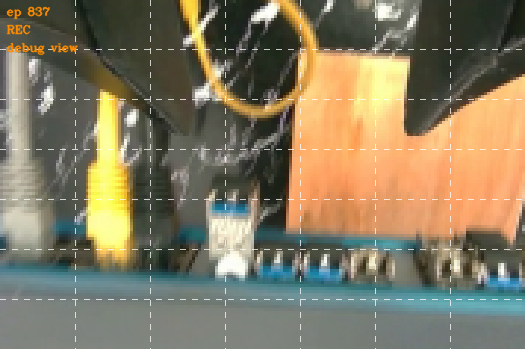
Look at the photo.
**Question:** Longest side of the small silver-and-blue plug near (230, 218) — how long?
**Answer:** 0.030 metres

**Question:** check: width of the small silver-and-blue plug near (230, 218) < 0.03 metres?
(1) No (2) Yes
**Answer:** (2)

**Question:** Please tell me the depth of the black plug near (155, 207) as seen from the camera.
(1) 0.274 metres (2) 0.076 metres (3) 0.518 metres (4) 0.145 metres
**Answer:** (4)

